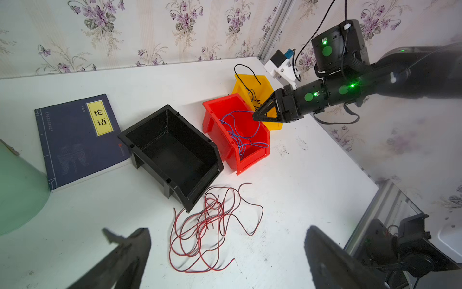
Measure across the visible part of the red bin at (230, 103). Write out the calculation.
Real span: about 18.5 cm
Opposite edges: (214, 99), (256, 162)
Apparent span = sqrt((256 - 214)^2 + (162 - 99)^2) = 76 px
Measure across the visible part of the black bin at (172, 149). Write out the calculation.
Real span: about 18.4 cm
Opposite edges: (135, 124), (209, 185)
Apparent span = sqrt((209 - 135)^2 + (185 - 124)^2) = 96 px
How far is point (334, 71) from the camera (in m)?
0.293
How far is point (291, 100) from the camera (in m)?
0.318
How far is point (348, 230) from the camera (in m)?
0.429
